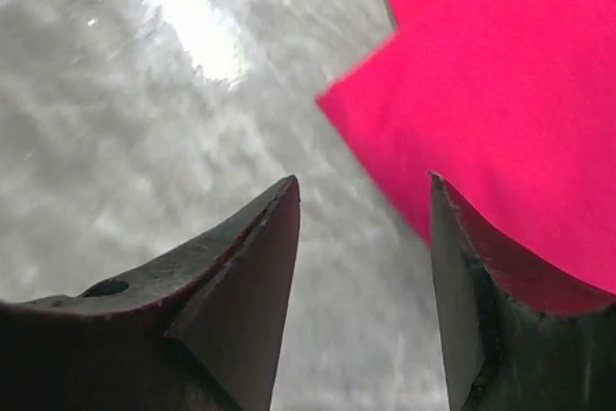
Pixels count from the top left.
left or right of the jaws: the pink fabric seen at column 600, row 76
right
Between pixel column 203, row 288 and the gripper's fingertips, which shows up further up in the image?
the gripper's fingertips
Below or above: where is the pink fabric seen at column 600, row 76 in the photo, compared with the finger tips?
above
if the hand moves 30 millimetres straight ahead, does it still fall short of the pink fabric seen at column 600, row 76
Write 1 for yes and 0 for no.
1
